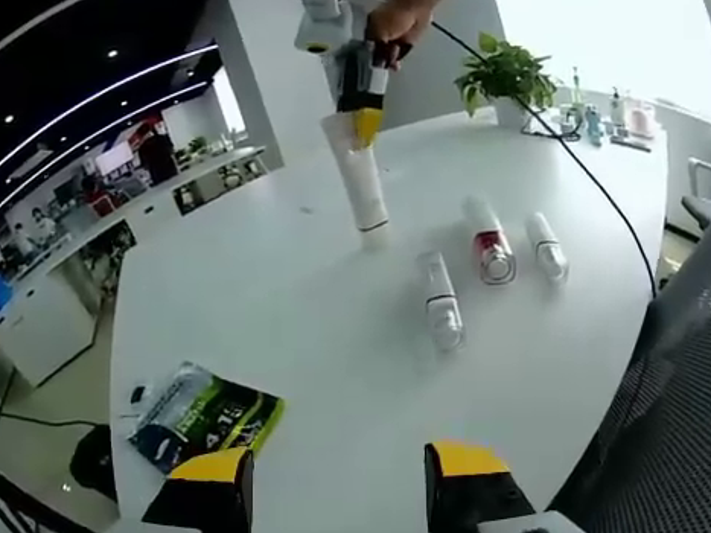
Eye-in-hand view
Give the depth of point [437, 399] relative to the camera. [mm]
220 millimeters

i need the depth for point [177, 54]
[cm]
351.6 centimeters

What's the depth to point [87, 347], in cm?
192.7 centimeters

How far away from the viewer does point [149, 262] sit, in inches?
26.2 inches

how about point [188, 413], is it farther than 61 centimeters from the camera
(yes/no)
no

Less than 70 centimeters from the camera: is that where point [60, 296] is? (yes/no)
no

